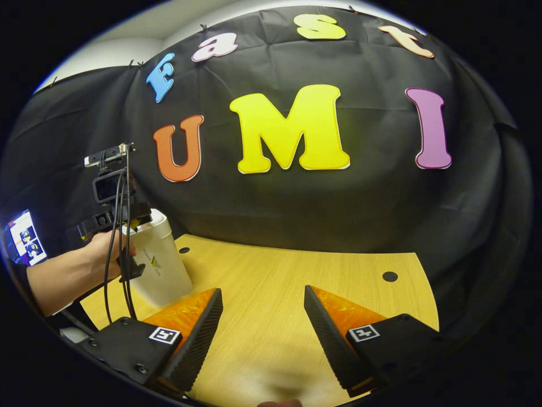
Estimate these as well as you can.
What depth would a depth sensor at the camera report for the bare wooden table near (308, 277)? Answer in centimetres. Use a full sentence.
The bare wooden table near (308, 277) appears at a camera distance of 54.1 centimeters.
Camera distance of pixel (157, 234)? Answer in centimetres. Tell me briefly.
The picture puts pixel (157, 234) at a depth of 40.4 centimeters.
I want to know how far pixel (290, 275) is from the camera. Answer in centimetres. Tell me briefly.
The distance from the camera to pixel (290, 275) is 56.1 centimeters.
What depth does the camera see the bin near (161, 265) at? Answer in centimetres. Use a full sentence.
The distance between the lens and the bin near (161, 265) is 40.8 centimeters.
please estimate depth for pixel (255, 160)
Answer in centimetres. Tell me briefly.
Pixel (255, 160) lies at roughly 57.3 centimeters from the camera.
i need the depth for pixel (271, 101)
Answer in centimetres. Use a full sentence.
Relative to the camera, pixel (271, 101) sits at a depth of 48.7 centimeters.
